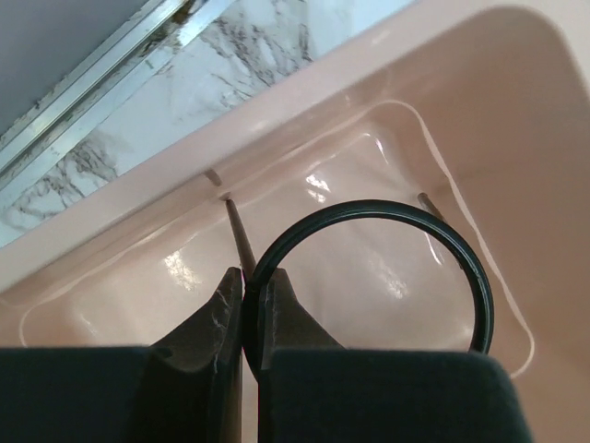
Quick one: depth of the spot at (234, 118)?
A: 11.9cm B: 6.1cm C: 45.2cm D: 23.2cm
A

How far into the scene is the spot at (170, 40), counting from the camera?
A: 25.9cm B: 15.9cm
A

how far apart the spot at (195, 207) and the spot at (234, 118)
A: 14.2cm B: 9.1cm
A

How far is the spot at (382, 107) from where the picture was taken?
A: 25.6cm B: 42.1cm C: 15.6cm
A

